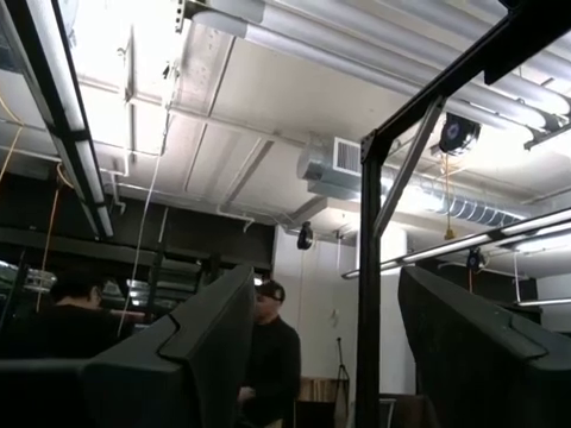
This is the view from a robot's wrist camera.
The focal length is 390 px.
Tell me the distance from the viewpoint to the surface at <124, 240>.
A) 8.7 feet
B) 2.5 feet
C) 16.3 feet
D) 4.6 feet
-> C
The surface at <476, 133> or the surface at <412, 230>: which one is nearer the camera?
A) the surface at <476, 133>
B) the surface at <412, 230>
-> A
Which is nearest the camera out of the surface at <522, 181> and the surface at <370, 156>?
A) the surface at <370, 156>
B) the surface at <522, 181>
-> A
